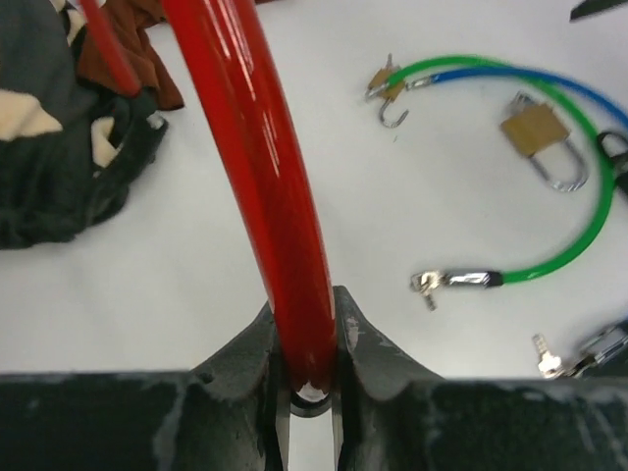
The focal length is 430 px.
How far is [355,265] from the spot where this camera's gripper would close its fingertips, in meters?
0.30

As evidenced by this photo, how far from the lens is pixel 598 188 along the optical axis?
48.5 cm

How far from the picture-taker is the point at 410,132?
50.7cm

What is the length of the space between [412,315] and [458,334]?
0.163 ft

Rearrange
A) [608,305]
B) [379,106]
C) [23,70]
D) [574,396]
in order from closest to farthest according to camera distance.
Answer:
[574,396] < [23,70] < [608,305] < [379,106]

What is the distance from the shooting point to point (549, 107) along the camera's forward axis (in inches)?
19.98

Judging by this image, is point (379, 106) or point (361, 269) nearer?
point (361, 269)

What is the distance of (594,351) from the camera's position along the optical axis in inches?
15.86

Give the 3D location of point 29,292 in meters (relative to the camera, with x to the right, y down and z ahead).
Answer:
(-0.290, 0.059, 0.432)

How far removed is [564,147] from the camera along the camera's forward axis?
19.75 inches

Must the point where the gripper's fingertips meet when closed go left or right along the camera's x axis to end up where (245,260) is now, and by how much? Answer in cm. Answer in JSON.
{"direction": "left", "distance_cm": 7.1}

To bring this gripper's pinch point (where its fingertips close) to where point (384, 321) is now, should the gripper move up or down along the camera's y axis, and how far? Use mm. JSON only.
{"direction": "down", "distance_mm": 68}

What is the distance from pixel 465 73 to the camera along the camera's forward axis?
0.52m

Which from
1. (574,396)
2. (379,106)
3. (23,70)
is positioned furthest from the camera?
(379,106)

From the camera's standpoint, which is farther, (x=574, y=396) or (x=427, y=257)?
(x=427, y=257)

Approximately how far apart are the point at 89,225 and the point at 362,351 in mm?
450

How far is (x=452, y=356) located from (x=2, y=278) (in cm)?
46.7

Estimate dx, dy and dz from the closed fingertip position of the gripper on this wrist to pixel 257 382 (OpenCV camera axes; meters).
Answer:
(-0.009, 0.005, -0.080)

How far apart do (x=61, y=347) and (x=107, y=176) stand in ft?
0.57

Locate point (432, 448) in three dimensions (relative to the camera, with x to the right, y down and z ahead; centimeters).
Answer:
(0.9, 1.7, 3.3)

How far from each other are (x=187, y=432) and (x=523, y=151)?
537 millimetres

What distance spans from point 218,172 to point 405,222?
218 mm

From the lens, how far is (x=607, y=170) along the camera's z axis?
0.48 metres

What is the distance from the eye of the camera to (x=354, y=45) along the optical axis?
55.1 centimetres

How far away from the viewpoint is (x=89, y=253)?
0.45 metres

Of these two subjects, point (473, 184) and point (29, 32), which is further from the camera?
point (473, 184)

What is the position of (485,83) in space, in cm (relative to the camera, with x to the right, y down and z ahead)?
(21.7, -19.3, 53.4)
